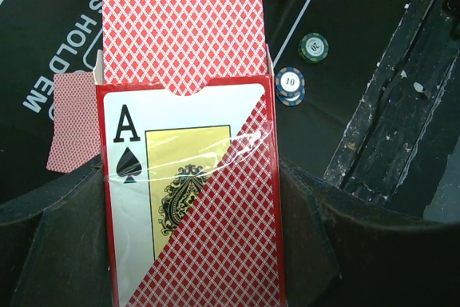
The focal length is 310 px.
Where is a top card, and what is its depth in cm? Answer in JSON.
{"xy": [176, 33], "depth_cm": 11.9}
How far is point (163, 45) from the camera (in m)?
0.118
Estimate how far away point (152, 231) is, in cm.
6.2
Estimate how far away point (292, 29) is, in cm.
43.4
